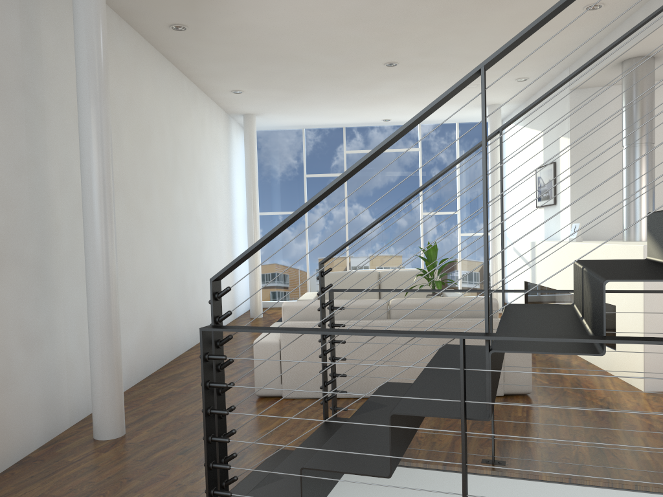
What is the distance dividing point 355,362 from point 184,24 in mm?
2527

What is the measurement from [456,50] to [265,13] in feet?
5.51

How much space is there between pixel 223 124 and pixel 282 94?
0.94 m

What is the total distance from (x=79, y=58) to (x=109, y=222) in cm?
77

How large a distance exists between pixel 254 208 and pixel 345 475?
4678 millimetres

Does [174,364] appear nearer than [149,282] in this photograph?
No

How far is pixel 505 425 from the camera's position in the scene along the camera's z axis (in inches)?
110

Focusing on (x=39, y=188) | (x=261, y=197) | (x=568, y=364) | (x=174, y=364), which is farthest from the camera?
(x=261, y=197)

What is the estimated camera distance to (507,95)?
6161 millimetres

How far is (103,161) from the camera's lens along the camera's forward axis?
271 centimetres

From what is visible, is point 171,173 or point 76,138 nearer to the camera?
point 76,138

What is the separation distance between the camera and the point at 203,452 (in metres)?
2.55

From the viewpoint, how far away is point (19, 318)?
2.54 metres

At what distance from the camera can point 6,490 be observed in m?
2.22

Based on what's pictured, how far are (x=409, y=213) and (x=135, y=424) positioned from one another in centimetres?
540

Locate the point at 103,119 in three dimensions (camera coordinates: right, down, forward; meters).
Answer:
(-1.07, -0.68, 2.71)

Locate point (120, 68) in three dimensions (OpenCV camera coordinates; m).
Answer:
(-1.36, -1.26, 3.70)

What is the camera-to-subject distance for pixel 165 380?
3884 mm

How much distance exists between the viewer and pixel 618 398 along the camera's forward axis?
3.18 m

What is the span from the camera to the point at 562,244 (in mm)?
4548

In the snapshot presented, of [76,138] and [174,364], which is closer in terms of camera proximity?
[76,138]

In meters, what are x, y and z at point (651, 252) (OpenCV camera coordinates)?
(1.10, -0.04, 1.98)

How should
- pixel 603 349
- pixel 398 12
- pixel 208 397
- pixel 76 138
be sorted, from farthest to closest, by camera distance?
1. pixel 398 12
2. pixel 76 138
3. pixel 208 397
4. pixel 603 349
